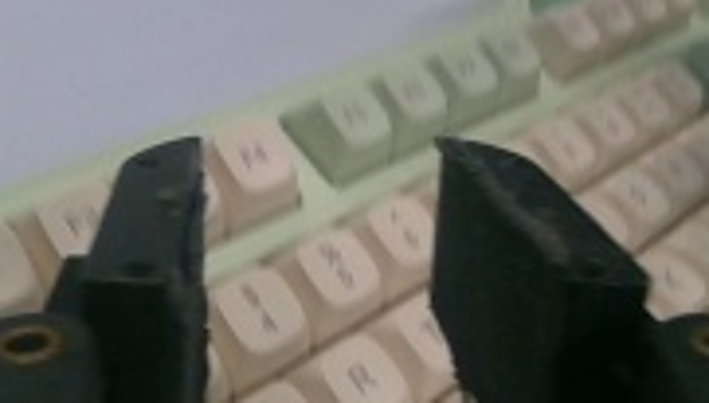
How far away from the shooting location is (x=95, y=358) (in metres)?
0.07

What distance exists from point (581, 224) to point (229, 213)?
0.269 feet

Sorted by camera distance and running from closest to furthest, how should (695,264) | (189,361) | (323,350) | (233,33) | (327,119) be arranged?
(189,361) → (323,350) → (327,119) → (695,264) → (233,33)

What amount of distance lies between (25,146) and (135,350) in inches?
5.29

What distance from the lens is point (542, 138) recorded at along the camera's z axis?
203 millimetres

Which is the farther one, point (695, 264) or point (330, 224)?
point (695, 264)

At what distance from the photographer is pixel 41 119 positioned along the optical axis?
20.1cm

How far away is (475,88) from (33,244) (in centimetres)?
11.2

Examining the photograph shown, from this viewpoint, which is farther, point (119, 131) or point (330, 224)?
point (119, 131)

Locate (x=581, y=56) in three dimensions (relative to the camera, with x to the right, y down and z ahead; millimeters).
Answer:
(59, -38, 234)

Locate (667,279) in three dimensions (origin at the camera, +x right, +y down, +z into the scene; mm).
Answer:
(66, 17, 193)

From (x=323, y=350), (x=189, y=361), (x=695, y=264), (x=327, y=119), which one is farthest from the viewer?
(x=695, y=264)

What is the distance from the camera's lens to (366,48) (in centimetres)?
26.6

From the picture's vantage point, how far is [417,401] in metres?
0.15

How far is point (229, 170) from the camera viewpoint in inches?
6.20

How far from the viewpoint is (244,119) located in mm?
171

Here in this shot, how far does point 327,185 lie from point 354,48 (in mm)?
97

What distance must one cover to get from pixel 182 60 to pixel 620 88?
116mm

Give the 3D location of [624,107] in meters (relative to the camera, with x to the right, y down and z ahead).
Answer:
(0.067, -0.024, 0.226)

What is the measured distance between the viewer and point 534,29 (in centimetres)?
23.5

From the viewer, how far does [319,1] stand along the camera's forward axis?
0.28 m

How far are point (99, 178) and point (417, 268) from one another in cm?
6.2

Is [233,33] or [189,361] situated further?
[233,33]
